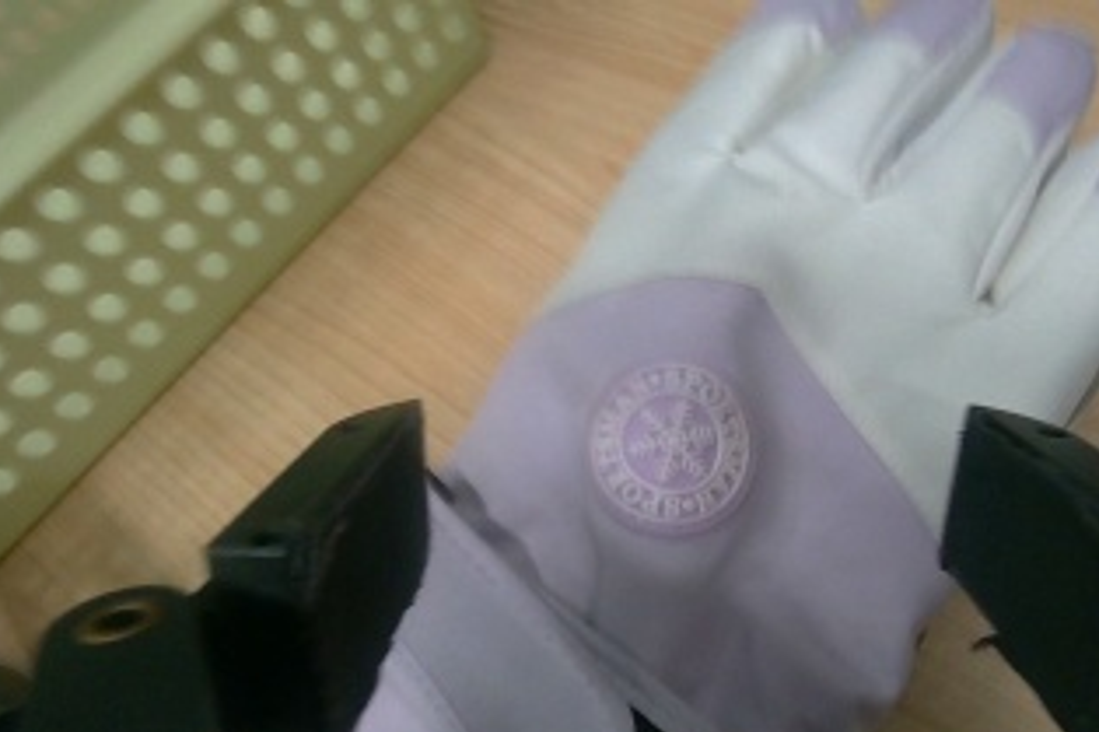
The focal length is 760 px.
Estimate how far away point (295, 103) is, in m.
0.239
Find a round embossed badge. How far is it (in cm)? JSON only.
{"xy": [670, 436], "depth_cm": 12.7}
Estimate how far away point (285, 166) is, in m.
0.248
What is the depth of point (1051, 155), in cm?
15.0
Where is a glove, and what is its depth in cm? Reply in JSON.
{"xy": [862, 267], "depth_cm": 13.8}
